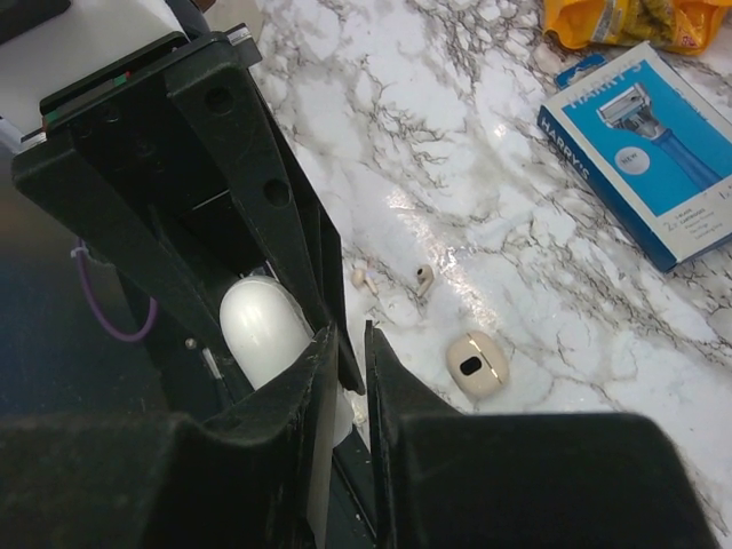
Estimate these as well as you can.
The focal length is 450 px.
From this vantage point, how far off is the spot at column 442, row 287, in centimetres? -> 42.9cm
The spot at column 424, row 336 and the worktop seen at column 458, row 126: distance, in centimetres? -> 22.5cm
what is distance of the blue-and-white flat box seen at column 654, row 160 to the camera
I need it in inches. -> 15.4in
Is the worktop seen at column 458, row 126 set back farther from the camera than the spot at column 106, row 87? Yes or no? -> yes
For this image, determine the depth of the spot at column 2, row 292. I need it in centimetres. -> 54.4cm
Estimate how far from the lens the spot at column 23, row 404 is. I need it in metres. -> 0.494m
